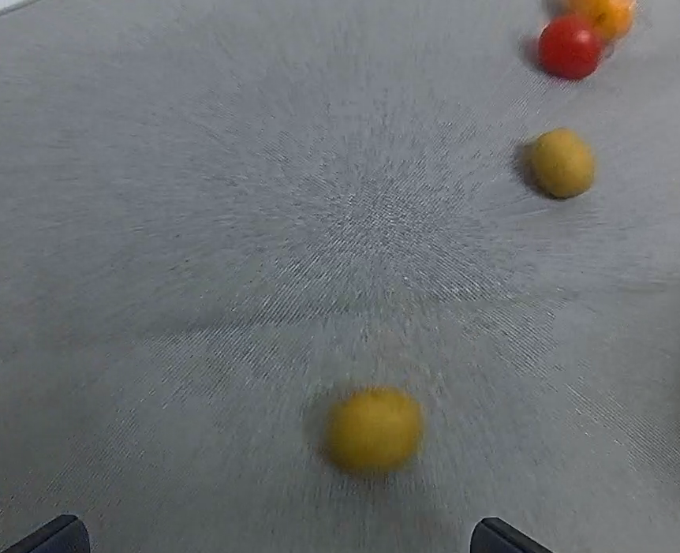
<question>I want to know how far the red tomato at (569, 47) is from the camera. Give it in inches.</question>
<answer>It's about 9 inches away.</answer>
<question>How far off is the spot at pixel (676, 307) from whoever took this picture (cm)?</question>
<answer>Approximately 20 centimeters.</answer>
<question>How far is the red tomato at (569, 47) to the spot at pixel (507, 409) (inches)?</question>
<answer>It's about 7 inches.</answer>
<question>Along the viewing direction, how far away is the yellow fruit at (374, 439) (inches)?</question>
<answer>Around 6 inches.</answer>
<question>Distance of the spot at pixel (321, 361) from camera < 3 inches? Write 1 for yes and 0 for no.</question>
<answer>0</answer>
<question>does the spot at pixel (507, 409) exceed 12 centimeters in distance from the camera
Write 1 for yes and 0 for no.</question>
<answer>1</answer>
